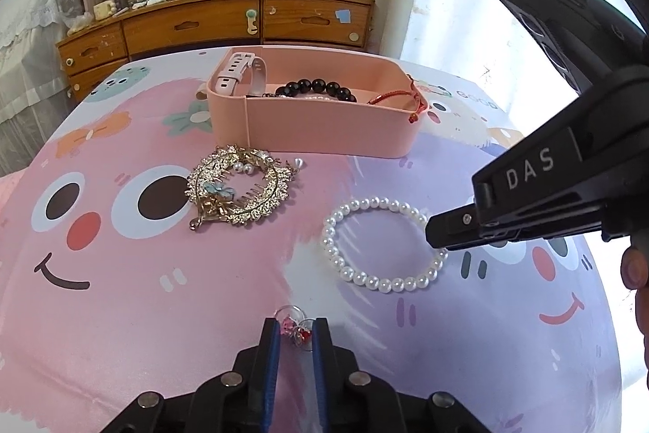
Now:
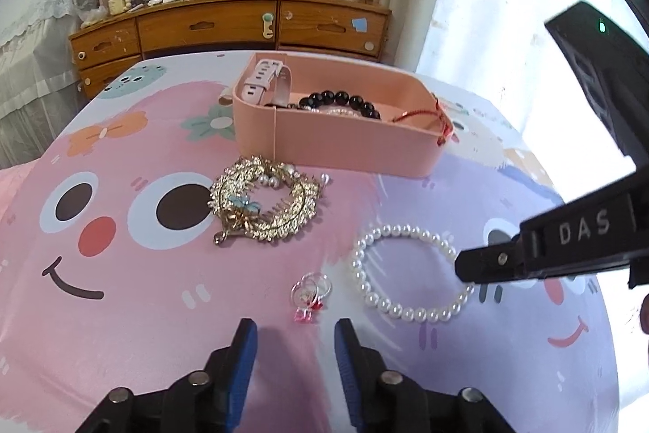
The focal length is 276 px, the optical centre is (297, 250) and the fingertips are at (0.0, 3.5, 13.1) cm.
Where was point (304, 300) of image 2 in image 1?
[276, 278]
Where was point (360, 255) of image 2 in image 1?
[331, 232]
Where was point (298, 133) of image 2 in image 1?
[271, 120]
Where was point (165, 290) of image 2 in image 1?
[145, 276]
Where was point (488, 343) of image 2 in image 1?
[472, 319]
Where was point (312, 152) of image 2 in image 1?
[286, 138]
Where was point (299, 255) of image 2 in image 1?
[272, 235]
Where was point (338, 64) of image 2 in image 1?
[314, 53]
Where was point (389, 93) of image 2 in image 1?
[365, 78]
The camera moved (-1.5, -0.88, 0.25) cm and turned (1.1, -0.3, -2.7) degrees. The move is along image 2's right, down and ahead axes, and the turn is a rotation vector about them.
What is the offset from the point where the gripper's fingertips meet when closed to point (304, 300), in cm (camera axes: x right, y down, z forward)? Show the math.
In image 1: (276, 278)
Lens distortion: small
With the camera's turn undone = (276, 278) rotated by (-1.1, 0.3, 2.7) degrees = (276, 282)
Shift in x = 276 - 304 = -28 px
Pixels from centre = 276 - 297 = -21 px
Depth = (focal length * move right - pixels from centre * move ahead) / shift = (276 * (-1.5) - (-21) * 0.25) / (-28) = (-414 - (-5.25)) / (-28) = -408.75 / (-28) = 14.6 cm
Right of the camera = (x - centre x) * depth / focal length = (304 - 297) * 14.6 / 276 = 0.4 cm
Down from the camera = (y - centre y) * depth / focal length = (300 - 250) * 14.6 / 276 = 2.6 cm
From the fingertips = (right, down, depth) - fingertips = (0.4, 2.6, 14.6) - (0.0, 3.5, 13.1) = (0.4, -0.9, 1.5) cm
Between the fingers? no
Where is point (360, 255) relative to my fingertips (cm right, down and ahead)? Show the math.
In image 1: (331, 232)
Lens distortion: too large to triangulate
Depth by eye ~ 16.3 cm
Right of the camera = (x - centre x) * depth / focal length = (360 - 297) * 16.3 / 276 = 3.7 cm
Down from the camera = (y - centre y) * depth / focal length = (255 - 250) * 16.3 / 276 = 0.3 cm
From the fingertips = (right, down, depth) - fingertips = (3.7, 0.3, 16.3) - (0.0, 3.5, 13.1) = (3.7, -3.2, 3.2) cm
Between the fingers? no
